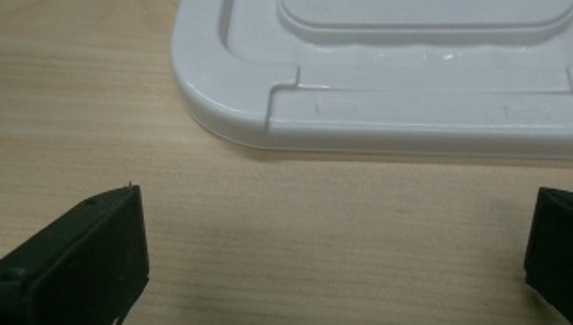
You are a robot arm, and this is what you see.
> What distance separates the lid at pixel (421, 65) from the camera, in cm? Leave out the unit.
12.4
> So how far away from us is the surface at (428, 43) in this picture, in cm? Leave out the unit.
12.6
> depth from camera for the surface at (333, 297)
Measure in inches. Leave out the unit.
3.9
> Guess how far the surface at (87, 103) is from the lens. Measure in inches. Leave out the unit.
5.5
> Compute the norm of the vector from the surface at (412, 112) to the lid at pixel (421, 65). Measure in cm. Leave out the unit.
2.3
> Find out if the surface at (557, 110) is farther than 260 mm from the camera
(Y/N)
N
